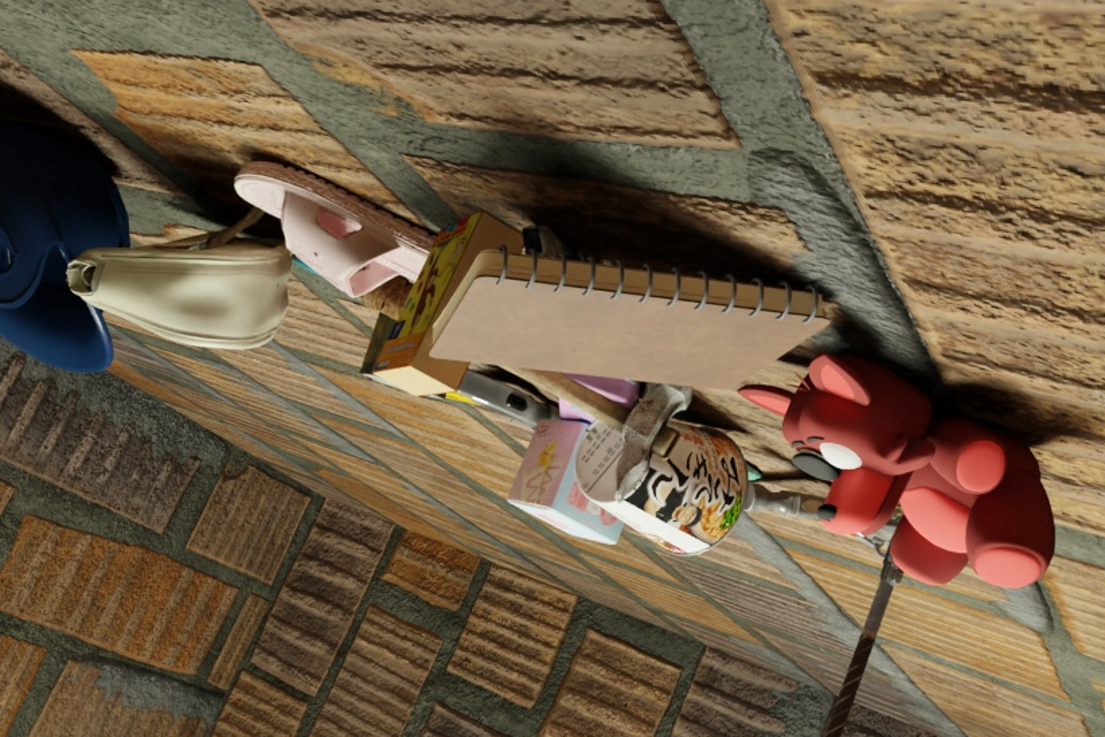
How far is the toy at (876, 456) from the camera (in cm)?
84.1
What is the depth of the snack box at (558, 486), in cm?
124.4
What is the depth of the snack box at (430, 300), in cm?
91.8
